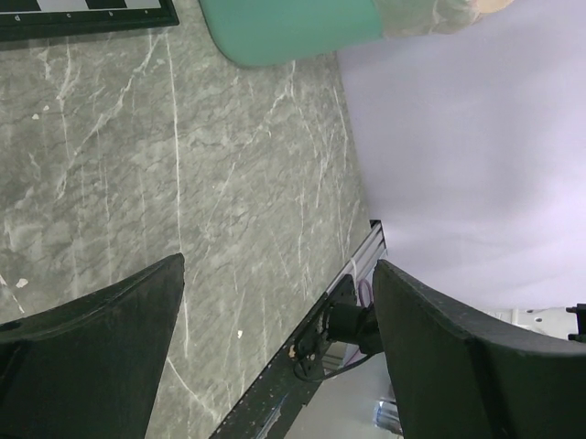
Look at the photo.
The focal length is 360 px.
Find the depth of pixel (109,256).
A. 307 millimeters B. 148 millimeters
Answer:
A.
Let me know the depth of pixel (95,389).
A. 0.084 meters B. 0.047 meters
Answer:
A.
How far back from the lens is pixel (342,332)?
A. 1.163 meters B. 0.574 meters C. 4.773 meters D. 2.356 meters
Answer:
B.
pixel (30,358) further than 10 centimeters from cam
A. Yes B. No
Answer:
B.
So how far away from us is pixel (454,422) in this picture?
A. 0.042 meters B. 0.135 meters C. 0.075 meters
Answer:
C.
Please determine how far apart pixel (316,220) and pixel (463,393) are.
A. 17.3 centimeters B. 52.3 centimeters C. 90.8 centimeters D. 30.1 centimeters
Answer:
B.
